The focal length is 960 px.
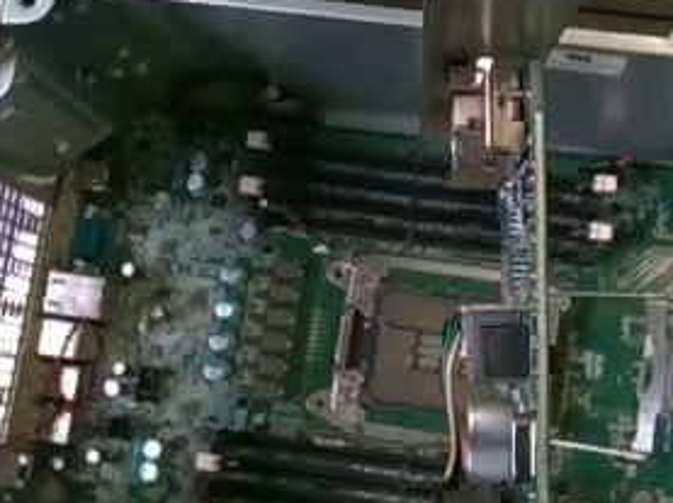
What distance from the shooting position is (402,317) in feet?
1.325

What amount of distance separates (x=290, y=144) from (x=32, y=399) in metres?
0.151

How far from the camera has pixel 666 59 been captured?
0.877ft

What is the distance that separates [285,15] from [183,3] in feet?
0.101

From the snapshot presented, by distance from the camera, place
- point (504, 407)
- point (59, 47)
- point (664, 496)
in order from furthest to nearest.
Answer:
point (664, 496), point (59, 47), point (504, 407)

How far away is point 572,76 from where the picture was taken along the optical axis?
0.317m

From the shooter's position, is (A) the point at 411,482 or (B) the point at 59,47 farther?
(A) the point at 411,482

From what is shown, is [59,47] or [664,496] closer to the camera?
[59,47]

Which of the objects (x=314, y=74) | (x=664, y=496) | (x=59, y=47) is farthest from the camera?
(x=664, y=496)

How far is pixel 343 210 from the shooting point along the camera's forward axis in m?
0.416

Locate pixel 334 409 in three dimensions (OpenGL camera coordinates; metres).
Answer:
(-0.001, -0.066, -0.402)

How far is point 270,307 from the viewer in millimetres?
410

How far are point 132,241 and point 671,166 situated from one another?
0.774 feet

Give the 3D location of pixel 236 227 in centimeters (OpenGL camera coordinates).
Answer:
(-4.3, 1.1, -42.3)

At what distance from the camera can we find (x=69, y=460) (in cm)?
41.5

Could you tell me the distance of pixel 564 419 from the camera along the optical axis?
392mm

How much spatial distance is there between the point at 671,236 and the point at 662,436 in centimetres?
8.4

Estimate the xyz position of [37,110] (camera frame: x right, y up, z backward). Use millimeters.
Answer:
(-101, 48, -332)

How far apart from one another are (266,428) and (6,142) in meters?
0.157

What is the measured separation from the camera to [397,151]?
0.418 metres

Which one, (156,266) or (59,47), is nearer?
(59,47)

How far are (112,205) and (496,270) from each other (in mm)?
171

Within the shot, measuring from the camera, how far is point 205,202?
42.7 cm
